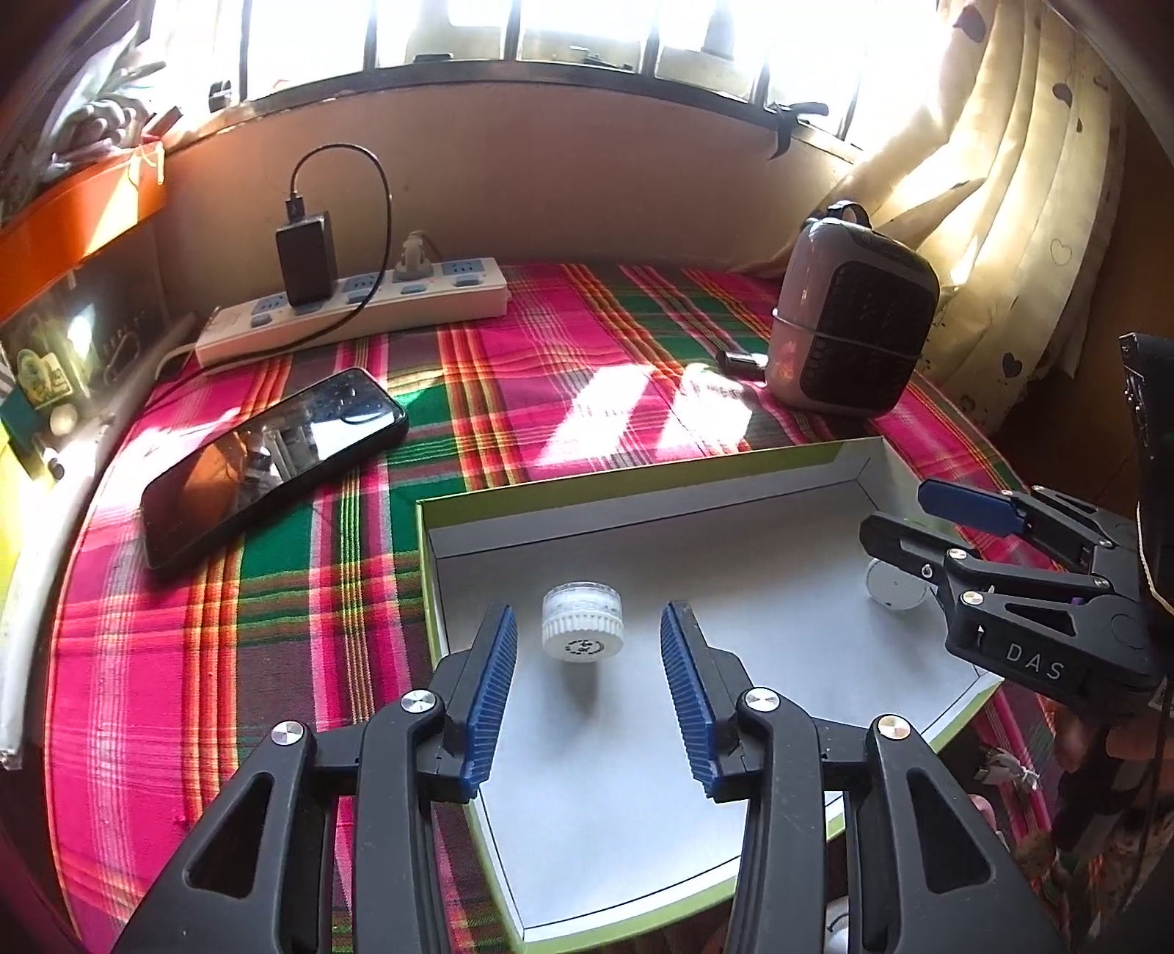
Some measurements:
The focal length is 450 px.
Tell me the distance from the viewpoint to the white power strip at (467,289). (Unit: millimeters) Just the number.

297

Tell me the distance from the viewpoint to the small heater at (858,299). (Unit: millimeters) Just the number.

215

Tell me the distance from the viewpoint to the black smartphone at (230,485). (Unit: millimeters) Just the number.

172

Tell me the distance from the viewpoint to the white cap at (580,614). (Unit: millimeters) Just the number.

138

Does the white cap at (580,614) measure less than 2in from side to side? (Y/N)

Y

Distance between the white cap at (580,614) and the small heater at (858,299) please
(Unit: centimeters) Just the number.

23.7

